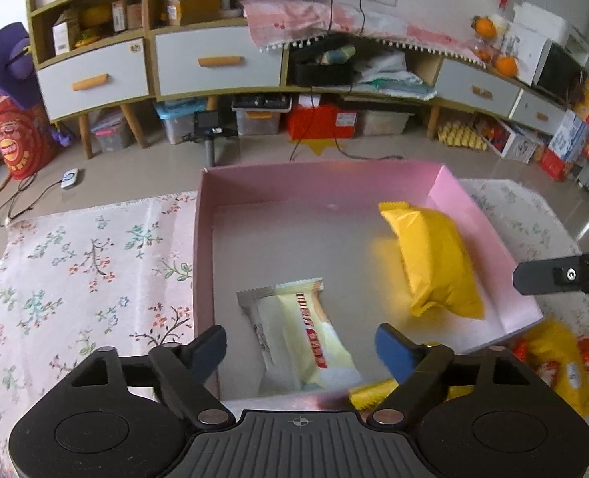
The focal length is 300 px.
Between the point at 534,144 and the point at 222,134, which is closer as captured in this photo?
the point at 222,134

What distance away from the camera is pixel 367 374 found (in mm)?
179

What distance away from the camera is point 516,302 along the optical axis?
0.639 feet

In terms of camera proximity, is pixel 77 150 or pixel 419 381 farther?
pixel 77 150

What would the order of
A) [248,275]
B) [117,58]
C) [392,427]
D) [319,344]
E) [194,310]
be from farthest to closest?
[117,58] → [248,275] → [319,344] → [194,310] → [392,427]

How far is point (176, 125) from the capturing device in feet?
2.822

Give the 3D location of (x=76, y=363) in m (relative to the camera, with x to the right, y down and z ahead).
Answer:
(-0.165, 0.090, 0.166)

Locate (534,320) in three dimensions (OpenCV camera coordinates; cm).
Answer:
(19.0, 6.2, 17.3)

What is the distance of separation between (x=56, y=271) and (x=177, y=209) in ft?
0.452

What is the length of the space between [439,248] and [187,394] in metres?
0.203

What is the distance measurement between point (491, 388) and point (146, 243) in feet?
0.866

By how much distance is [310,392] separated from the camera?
5.31 inches

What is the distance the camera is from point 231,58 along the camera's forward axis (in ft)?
2.334

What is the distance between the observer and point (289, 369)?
16.7 cm

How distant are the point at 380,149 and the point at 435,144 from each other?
300 mm

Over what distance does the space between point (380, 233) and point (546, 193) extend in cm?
138.2

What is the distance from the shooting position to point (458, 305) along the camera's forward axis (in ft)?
0.640

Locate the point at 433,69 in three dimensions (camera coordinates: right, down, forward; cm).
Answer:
(47.9, -60.6, 84.4)

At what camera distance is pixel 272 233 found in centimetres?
26.0

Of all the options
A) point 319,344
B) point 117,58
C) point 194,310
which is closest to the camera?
point 194,310

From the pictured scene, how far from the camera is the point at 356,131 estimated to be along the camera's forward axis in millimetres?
1045

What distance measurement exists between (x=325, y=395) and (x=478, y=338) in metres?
0.149

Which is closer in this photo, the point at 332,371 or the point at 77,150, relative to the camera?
the point at 332,371
